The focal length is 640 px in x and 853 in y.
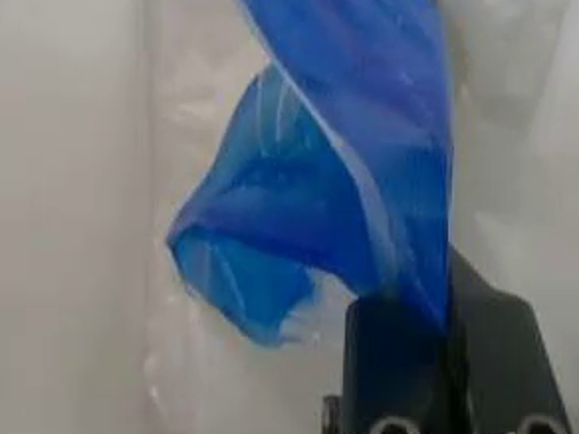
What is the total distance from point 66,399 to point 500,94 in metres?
0.360

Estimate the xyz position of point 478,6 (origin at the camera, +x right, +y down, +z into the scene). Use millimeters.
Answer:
(131, -108, 437)

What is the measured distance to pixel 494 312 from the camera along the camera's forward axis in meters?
0.113

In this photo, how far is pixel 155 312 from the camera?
0.430 metres

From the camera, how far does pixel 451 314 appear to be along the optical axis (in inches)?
4.49

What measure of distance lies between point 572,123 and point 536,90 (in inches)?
3.28

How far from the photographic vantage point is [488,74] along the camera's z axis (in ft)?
1.516

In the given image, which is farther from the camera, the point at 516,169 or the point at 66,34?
the point at 516,169

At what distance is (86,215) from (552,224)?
0.397 m

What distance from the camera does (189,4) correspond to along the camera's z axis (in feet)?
1.228

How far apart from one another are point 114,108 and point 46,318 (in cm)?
12.0

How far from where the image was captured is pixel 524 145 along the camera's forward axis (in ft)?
1.736

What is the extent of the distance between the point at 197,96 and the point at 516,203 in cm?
30.1

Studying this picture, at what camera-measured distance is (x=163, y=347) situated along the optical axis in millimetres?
423

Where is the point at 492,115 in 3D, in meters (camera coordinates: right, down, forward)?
(0.156, -0.058, 0.480)

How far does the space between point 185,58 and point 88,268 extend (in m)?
0.134

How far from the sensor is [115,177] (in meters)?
0.427

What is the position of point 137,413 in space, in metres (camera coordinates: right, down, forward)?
(-0.114, 0.113, 0.502)

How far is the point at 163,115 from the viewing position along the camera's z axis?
397 millimetres

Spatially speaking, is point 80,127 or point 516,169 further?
point 516,169
